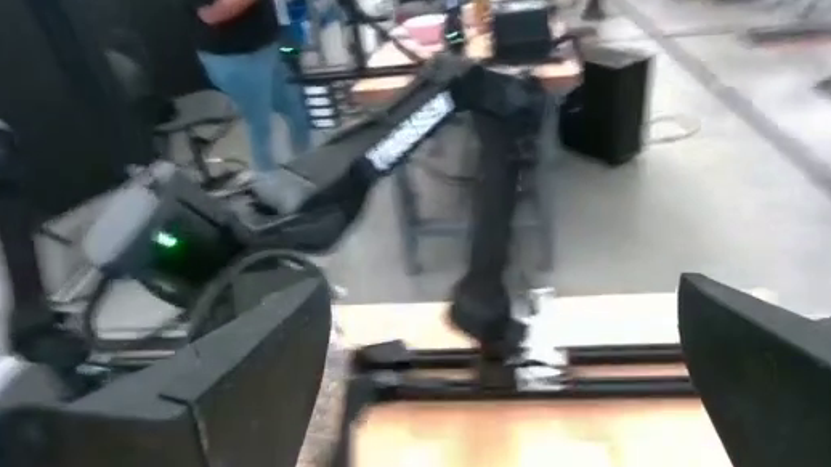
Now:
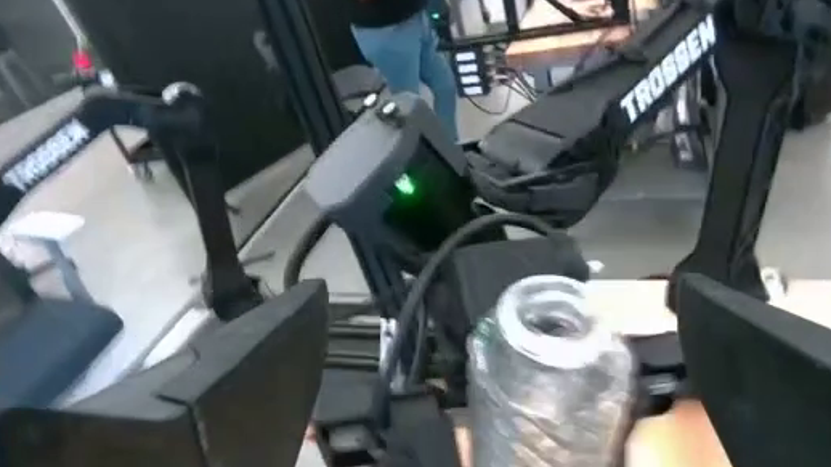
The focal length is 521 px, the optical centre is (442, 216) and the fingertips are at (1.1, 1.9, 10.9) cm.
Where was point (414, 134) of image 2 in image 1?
[171, 198]
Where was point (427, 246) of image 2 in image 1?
[197, 282]
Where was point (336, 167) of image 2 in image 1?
[104, 229]
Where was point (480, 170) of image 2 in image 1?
[241, 218]
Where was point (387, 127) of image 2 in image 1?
[148, 195]
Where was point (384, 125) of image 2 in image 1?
[146, 193]
